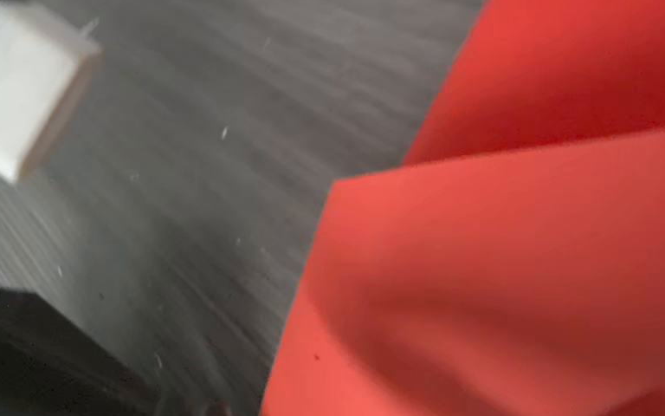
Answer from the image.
Query: What's the depth to pixel column 196, row 356?
(A) 106 mm (B) 171 mm (C) 275 mm
Result: (B) 171 mm
Query: What's the straight distance from pixel column 328, row 132 over to pixel column 196, row 356?
(A) 131 mm (B) 73 mm (C) 235 mm
Result: (B) 73 mm
Query: What distance separates pixel column 288, row 82 from pixel column 304, row 245?
(A) 20 mm (B) 38 mm (C) 11 mm
Result: (B) 38 mm
Query: For this image, determine the depth of pixel column 371, row 20.
(A) 133 mm (B) 56 mm (C) 36 mm (D) 86 mm
Result: (A) 133 mm
Query: Let me check the distance from pixel column 104, row 217 to pixel column 371, row 20.
(A) 114 mm (B) 80 mm
Result: (A) 114 mm
Query: Camera-to-pixel column 328, row 132 range?
(A) 83 mm (B) 48 mm (C) 242 mm (D) 142 mm
Result: (D) 142 mm
